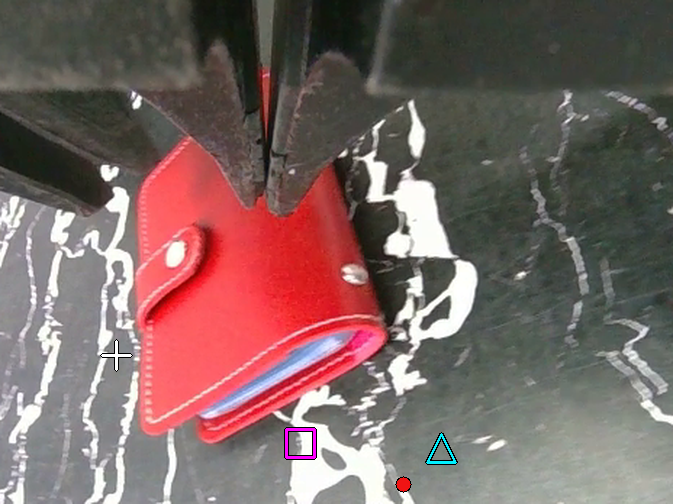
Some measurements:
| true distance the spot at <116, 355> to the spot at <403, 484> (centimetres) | 13.4 |
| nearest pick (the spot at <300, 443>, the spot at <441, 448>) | spot at <441, 448> |
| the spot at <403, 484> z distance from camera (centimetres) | 14.6 |
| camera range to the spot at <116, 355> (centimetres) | 23.4 |
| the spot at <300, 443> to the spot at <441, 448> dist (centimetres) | 4.1 |
